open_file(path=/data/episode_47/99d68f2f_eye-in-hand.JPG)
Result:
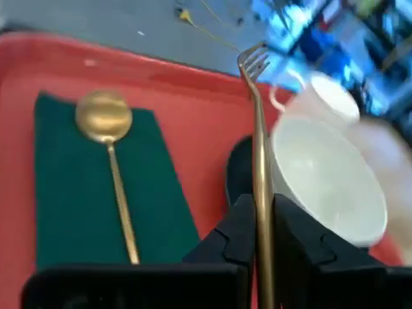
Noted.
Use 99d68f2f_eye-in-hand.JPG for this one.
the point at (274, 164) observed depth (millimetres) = 251
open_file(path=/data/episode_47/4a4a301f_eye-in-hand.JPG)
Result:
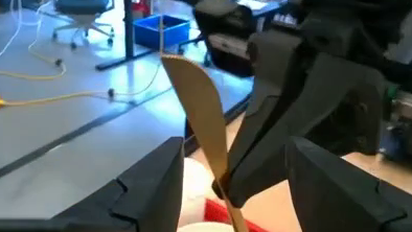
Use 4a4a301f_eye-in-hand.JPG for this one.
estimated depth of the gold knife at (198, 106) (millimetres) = 134
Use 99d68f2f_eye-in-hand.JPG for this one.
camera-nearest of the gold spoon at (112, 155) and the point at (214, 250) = point at (214, 250)
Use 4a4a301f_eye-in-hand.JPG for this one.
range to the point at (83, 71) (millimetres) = 3007
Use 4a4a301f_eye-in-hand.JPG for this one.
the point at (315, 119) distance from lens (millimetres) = 150
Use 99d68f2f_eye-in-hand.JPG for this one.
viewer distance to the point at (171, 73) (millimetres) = 380
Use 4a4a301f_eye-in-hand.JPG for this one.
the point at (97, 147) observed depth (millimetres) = 2108
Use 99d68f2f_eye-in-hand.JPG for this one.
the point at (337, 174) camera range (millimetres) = 333
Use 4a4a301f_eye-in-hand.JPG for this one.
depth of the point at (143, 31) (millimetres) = 3452
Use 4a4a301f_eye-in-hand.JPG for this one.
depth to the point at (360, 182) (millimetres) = 73
